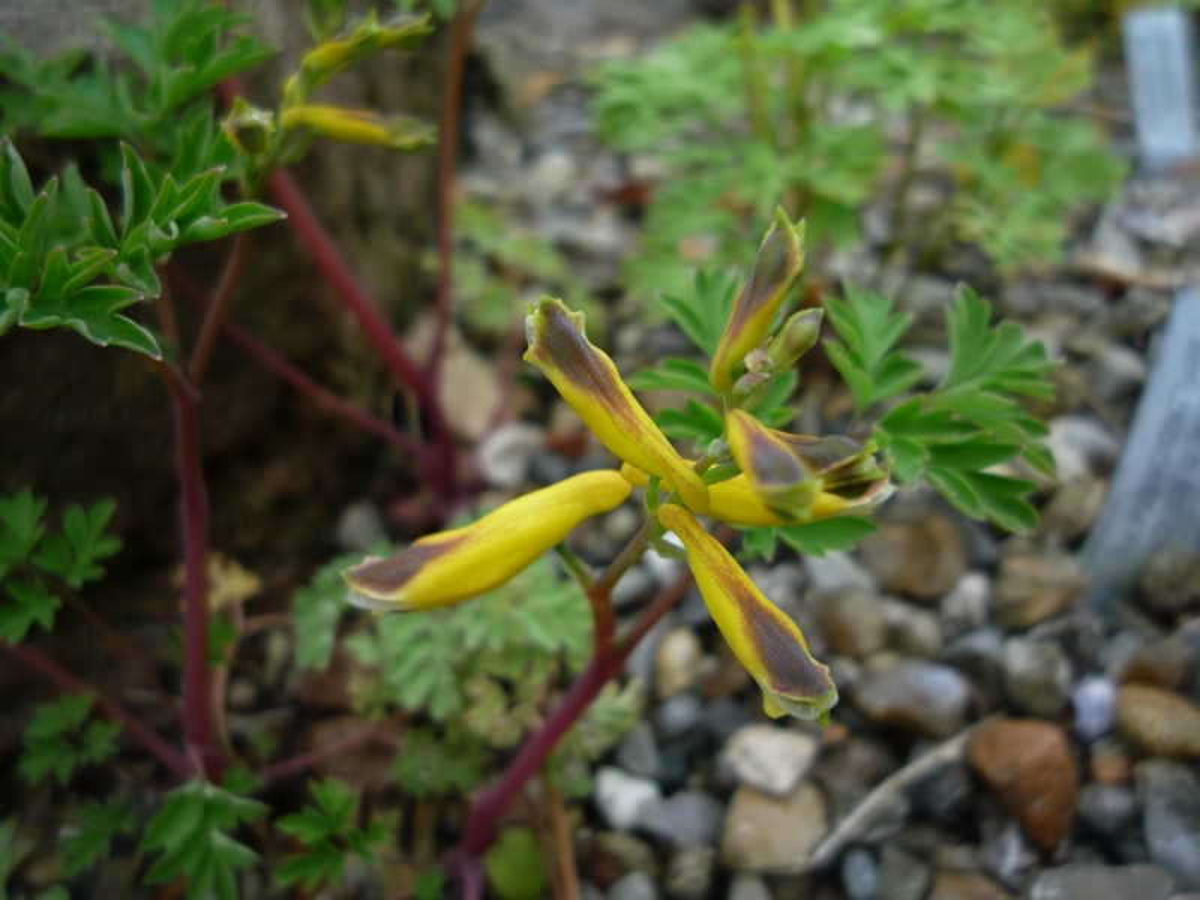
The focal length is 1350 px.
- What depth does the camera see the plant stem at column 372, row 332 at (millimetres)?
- Estimated at 118 mm.
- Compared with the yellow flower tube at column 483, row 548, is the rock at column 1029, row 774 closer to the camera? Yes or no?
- No.
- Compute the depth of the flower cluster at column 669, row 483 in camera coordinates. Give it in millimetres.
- I'd say 75 mm.
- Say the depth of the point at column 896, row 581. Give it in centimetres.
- It's roughly 12.1 cm from the lens.
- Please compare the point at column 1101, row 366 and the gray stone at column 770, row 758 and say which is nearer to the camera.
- Pretty sure it's the gray stone at column 770, row 758.
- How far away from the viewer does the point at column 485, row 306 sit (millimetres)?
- Approximately 146 mm.
